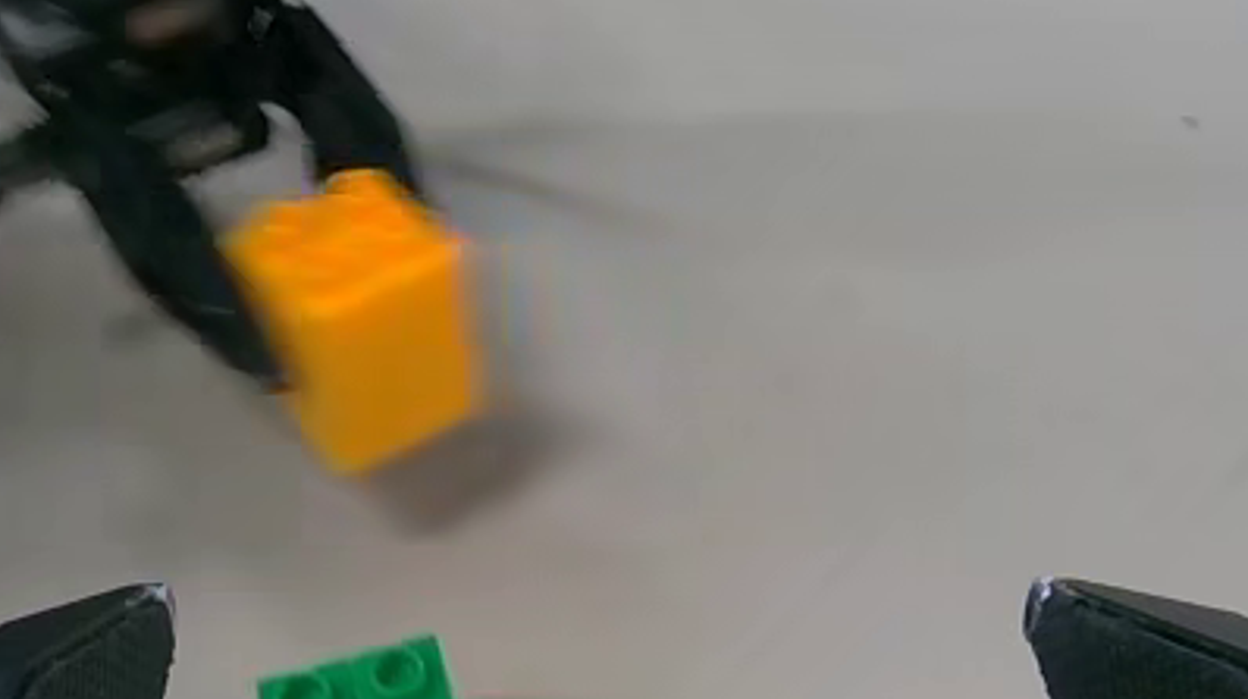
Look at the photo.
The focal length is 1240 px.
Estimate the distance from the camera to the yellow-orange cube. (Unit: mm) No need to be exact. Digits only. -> 212
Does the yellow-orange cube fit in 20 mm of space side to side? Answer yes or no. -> No
